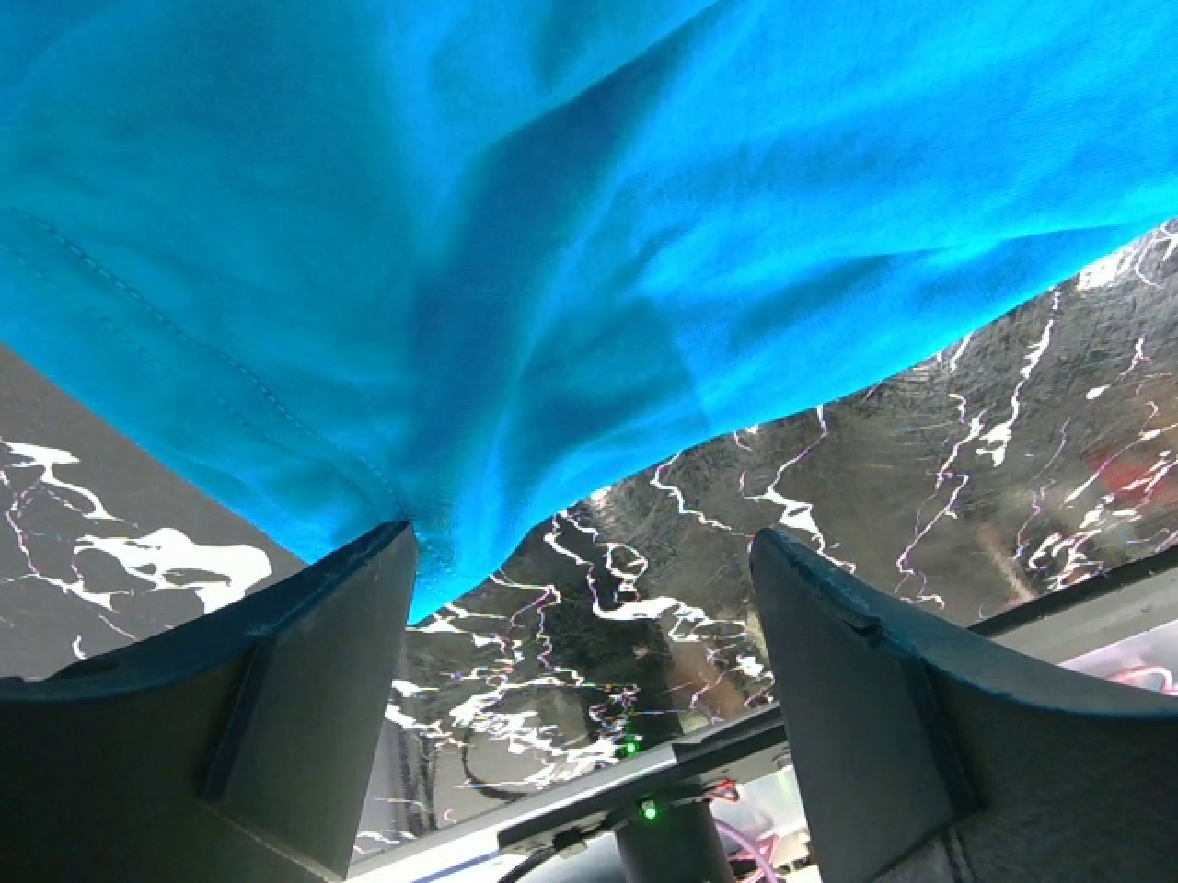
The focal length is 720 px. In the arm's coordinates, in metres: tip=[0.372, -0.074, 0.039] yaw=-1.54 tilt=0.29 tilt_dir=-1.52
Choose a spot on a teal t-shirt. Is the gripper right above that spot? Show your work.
Teal t-shirt: at (435, 265)
Spot straight below the gripper: (566, 494)
Error right in the image ≈ -0.018 m
Error up in the image ≈ 0.059 m
Image right, in the arm's axes = (cos(yaw), sin(yaw)) = (cos(-1.54), sin(-1.54)) = (0.031, -1.000)
Image up, in the arm's axes = (-sin(yaw), cos(yaw)) = (1.000, 0.031)
Move = error right · image right + error up · image up = -0.018 · (0.031, -1.000) + 0.059 · (1.000, 0.031) = (0.058, 0.020) m
Target = tip + move = (0.372, -0.074) + (0.058, 0.020) = (0.430, -0.054) m
Length of the move = √(0.058² + 0.020²) = 0.061 m
Lined up (within 0.02 m)? 0.061 ≥ 0.02, so no
